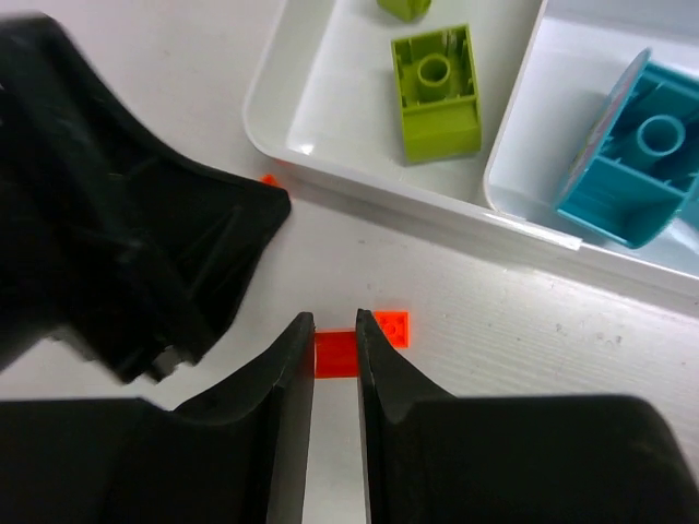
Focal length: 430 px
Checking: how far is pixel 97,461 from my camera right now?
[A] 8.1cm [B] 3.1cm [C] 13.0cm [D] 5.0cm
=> [B] 3.1cm
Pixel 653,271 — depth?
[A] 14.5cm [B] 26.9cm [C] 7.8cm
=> [A] 14.5cm
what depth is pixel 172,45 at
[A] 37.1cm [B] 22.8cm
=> [B] 22.8cm
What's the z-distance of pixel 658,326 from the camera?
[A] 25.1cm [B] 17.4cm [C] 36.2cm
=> [B] 17.4cm
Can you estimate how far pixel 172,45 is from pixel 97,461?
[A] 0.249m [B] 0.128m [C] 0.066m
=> [A] 0.249m
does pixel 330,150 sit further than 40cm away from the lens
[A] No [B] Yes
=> [A] No
